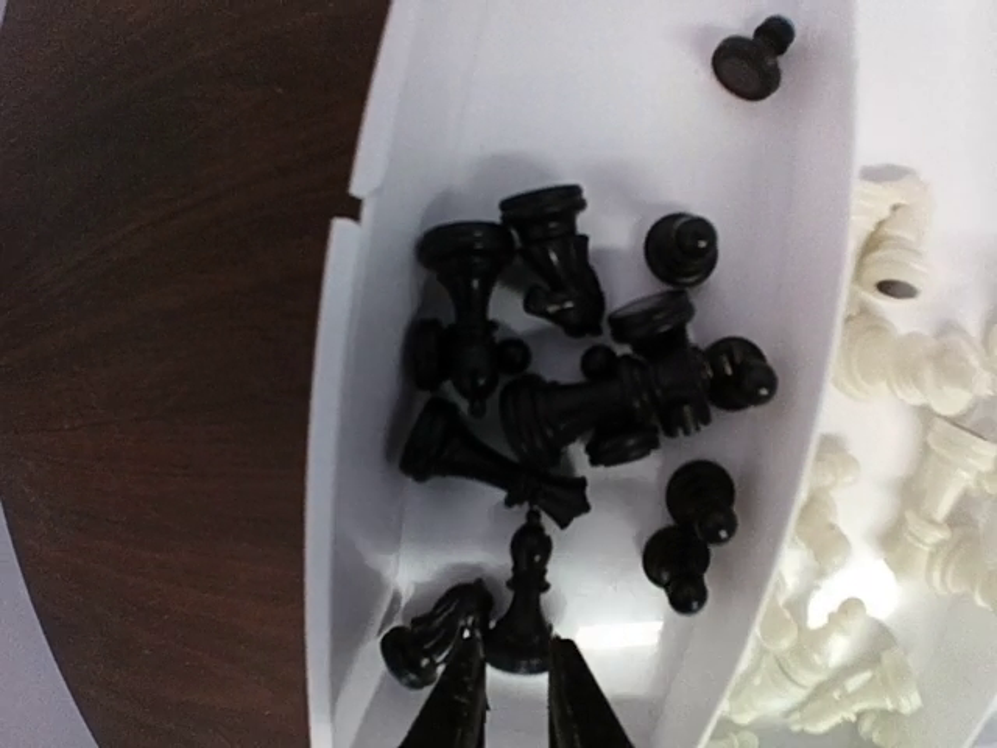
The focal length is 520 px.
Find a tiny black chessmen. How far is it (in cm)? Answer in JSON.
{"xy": [541, 217], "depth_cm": 9.6}
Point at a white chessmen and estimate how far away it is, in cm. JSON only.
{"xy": [888, 686], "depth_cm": 9.7}
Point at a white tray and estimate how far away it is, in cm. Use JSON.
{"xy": [500, 97], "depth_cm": 10.8}
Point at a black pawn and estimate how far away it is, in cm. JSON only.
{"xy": [701, 486], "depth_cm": 10.4}
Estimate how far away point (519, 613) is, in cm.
11.3
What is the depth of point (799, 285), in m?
0.093
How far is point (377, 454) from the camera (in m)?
0.101
